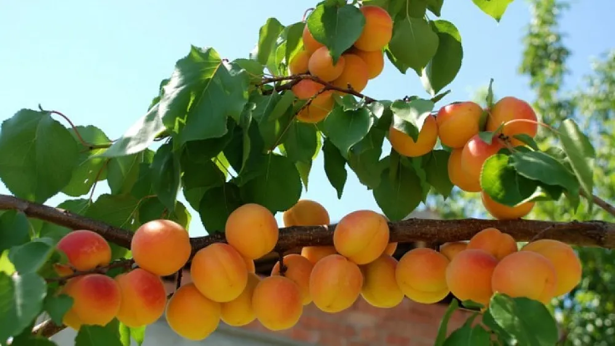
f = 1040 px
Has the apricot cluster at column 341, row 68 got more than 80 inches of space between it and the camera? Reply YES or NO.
NO
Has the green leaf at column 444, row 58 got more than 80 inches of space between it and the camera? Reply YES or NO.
NO
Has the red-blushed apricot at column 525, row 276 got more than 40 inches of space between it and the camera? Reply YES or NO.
NO
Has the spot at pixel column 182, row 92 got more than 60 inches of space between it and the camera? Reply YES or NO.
NO
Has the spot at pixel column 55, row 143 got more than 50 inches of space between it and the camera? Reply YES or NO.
NO
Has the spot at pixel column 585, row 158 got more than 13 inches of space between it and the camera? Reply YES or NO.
YES
